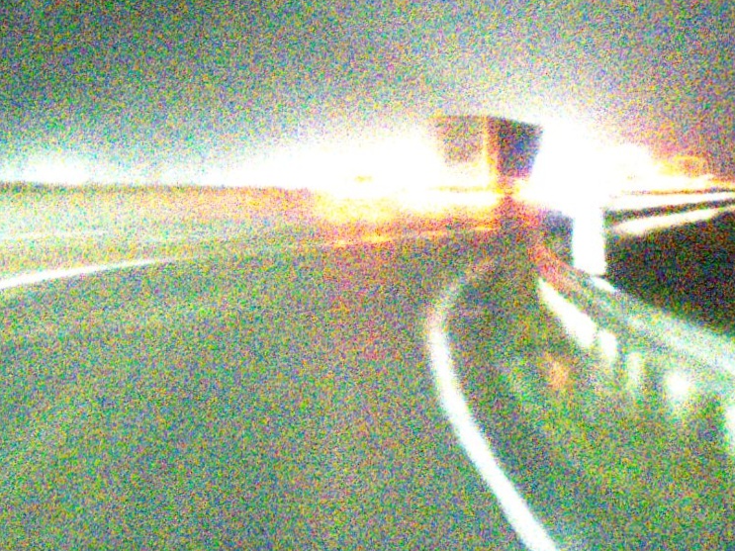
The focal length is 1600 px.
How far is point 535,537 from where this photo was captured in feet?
23.3

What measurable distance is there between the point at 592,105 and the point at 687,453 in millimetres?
5106

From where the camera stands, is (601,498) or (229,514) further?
(601,498)

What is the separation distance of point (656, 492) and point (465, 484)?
38.1 inches

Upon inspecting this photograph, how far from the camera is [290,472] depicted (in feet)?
26.5

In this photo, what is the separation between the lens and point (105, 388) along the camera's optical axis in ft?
35.0

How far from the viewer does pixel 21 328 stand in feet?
46.8

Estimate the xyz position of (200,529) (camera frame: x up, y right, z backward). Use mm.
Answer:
(-1020, -706, -6794)

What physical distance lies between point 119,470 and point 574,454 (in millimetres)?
2911

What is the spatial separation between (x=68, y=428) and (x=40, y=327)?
5479 mm

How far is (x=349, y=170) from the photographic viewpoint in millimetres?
66667

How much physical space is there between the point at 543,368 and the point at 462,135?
54326mm

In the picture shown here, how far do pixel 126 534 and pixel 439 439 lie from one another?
320cm

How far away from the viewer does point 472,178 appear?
6715 centimetres

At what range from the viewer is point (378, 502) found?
767cm

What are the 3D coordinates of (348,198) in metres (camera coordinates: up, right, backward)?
(3.07, -0.79, -66.70)

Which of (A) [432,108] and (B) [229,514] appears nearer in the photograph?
(B) [229,514]

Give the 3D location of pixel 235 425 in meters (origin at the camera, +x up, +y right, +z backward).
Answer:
(-0.83, -0.76, -9.31)

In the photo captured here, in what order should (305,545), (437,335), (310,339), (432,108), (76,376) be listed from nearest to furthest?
(305,545), (76,376), (310,339), (437,335), (432,108)

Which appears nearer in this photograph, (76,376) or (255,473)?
(255,473)

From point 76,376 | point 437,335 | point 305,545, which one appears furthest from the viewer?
point 437,335

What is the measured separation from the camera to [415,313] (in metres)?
18.0

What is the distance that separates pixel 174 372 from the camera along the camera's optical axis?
11.6m
